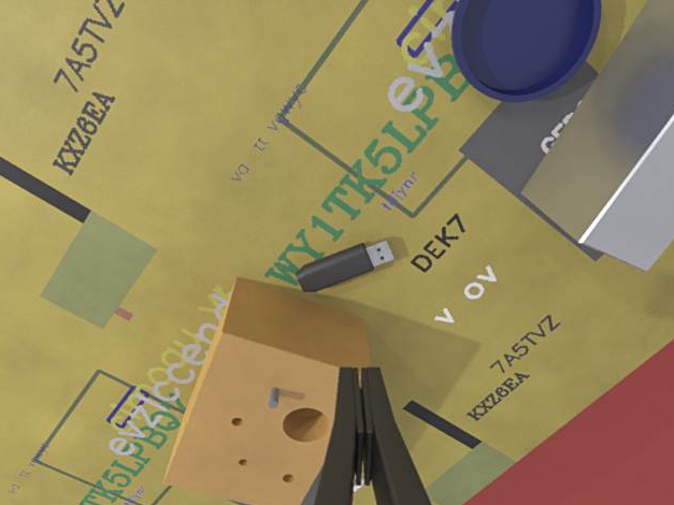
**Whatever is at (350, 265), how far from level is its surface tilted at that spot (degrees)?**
1 degree

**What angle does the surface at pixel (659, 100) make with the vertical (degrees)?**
0 degrees

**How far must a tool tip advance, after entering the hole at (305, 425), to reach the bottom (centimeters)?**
1.6 centimeters

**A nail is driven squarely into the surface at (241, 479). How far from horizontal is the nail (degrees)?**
90 degrees

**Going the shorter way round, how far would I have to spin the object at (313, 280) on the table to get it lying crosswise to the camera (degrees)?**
22 degrees

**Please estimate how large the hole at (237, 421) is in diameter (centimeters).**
0.6 centimeters

